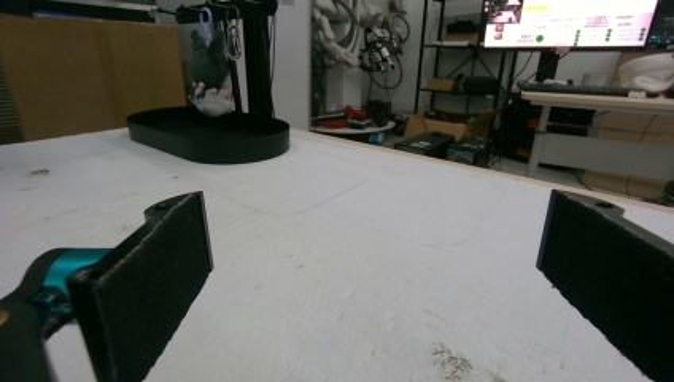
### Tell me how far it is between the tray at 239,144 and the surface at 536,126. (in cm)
Roughly 259.0 cm.

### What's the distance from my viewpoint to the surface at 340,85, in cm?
Roughly 303.2 cm.

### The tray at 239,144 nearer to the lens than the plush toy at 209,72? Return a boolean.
True

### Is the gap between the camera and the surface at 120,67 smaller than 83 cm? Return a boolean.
False

